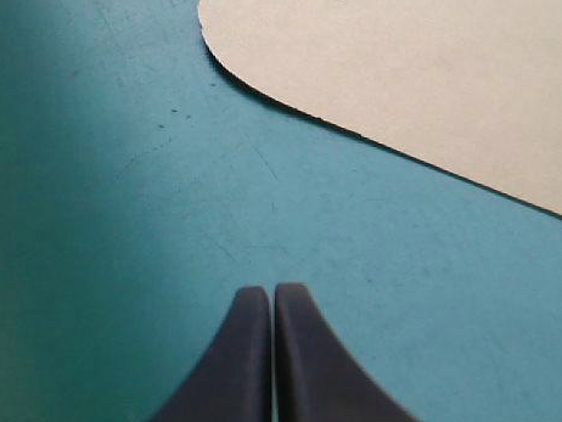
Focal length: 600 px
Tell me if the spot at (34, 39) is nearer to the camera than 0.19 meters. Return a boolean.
false
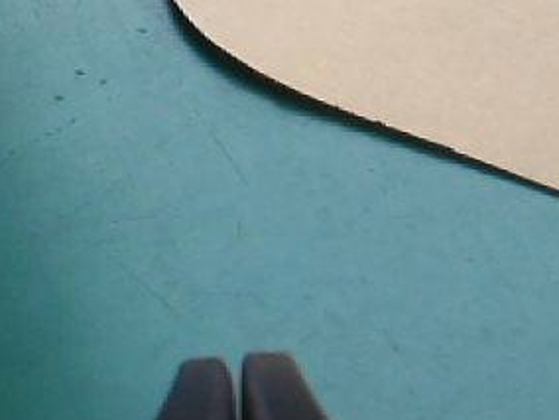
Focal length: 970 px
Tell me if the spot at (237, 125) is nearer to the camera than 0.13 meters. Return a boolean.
false
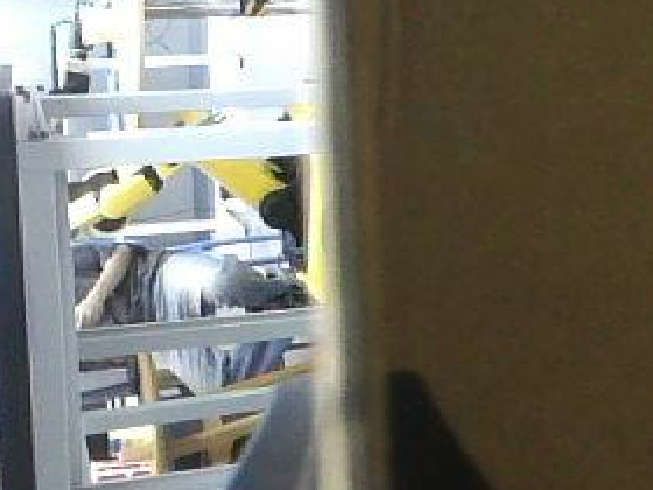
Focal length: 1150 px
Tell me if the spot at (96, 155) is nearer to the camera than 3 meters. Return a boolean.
true
